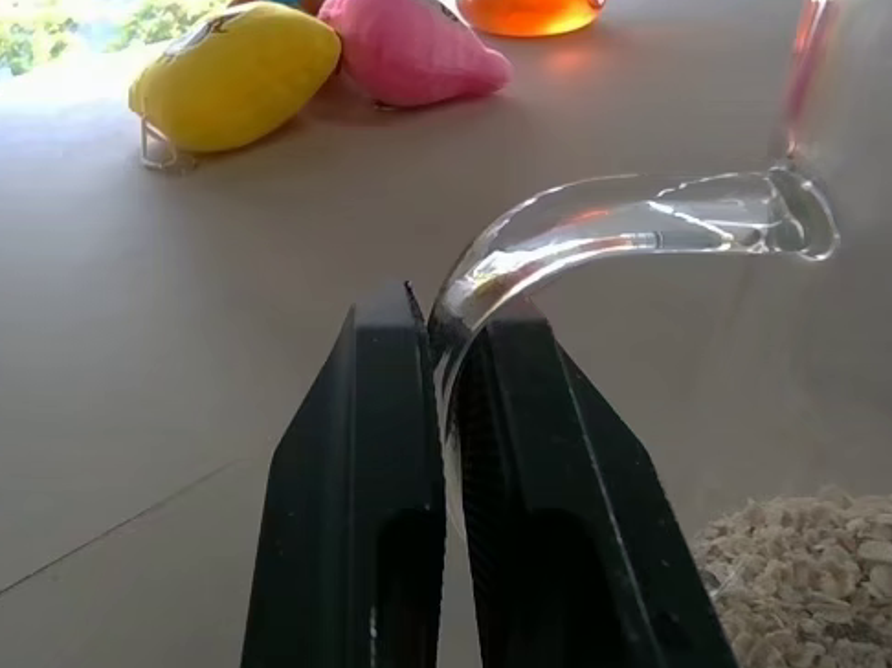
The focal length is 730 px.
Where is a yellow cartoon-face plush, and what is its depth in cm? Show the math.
Pixel: (228, 83)
Edge pixels: (169, 142), (300, 11)
Apparent span = sqrt((300 - 169)^2 + (142 - 11)^2) = 185 px
True span ≈ 8.7 cm
Depth = focal length * true span / apparent span = 730 * 8.7 / 185 = 34.3 cm
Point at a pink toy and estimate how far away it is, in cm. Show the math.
Pixel: (412, 52)
Edge pixels: (369, 95), (445, 7)
Apparent span = sqrt((445 - 369)^2 + (95 - 7)^2) = 116 px
True span ≈ 6.1 cm
Depth = focal length * true span / apparent span = 730 * 6.1 / 116 = 38.4 cm
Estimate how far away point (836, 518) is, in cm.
12.7
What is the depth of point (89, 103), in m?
0.415
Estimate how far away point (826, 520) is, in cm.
12.7
